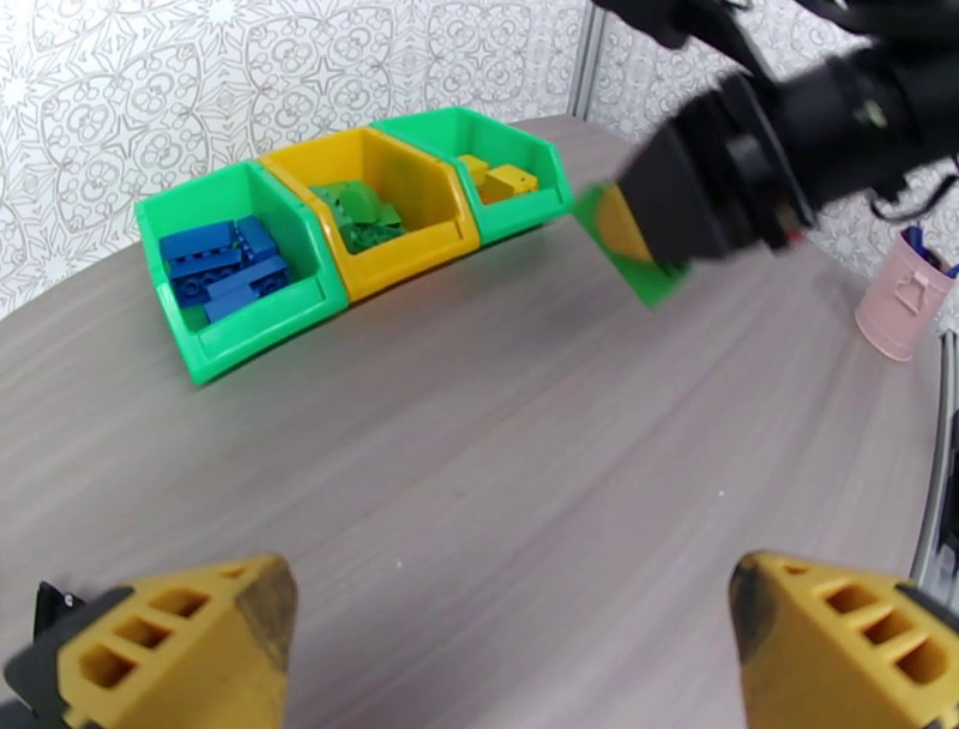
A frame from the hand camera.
<question>How far from the tips of my gripper is the yellow bin located at <408, 178>? Measure in mm.</question>
<answer>About 388 millimeters.</answer>
